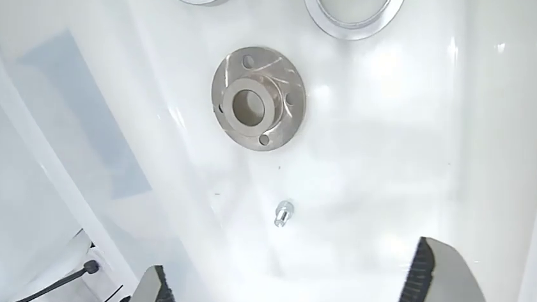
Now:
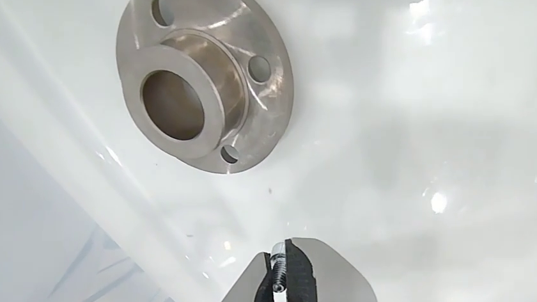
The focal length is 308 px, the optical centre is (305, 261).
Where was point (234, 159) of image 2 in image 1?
[264, 143]
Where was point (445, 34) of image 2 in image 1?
[379, 93]
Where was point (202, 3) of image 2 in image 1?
[269, 61]
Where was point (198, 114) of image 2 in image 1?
[261, 113]
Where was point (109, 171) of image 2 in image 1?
[174, 141]
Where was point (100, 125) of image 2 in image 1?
[180, 111]
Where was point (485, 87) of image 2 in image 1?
[397, 120]
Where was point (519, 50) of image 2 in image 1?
[412, 105]
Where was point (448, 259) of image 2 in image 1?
[380, 218]
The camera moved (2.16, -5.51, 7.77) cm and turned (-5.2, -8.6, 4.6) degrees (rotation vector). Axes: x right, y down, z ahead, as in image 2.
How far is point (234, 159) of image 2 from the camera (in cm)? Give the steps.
In image 1: (264, 143)
Lens distortion: small
Corrected for the turn = (264, 143) rotated by (5.2, 8.6, -4.6) degrees = (299, 113)
Shift in x = 299 - 234 = 65 px
Pixels from centre = 299 - 305 = -6 px
Depth = (focal length × move right - pixels from centre × move ahead) / shift = (308 × 2.16 - (-6) × 7.77) / 65 = (665.28 - (-46.62)) / 65 = 711.9 / 65 = 11.0 cm
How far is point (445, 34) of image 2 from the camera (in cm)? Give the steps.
In image 1: (379, 93)
Lens distortion: too large to triangulate
Depth ≈ 7.6 cm
